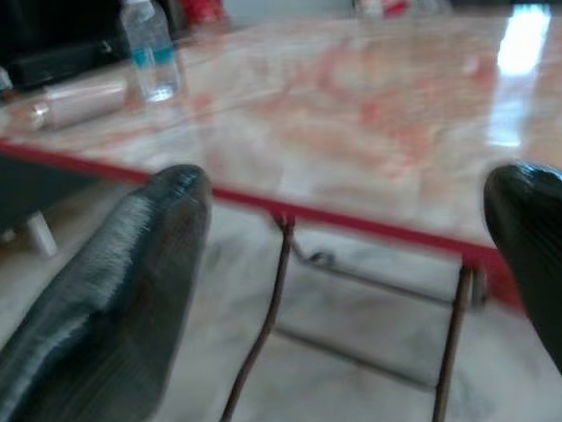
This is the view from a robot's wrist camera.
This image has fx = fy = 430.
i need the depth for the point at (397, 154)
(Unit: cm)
35.5
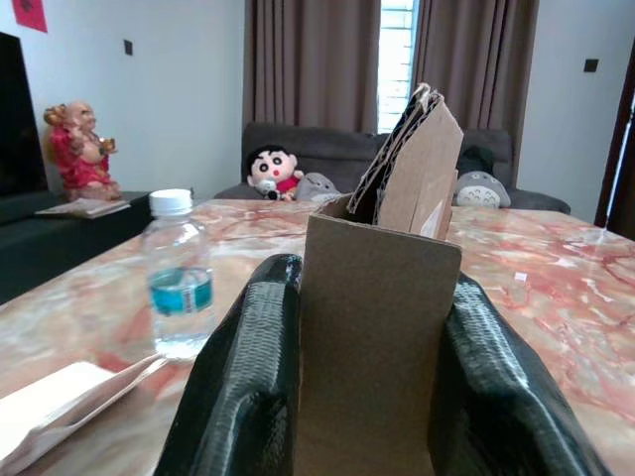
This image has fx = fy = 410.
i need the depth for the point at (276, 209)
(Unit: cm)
87.8
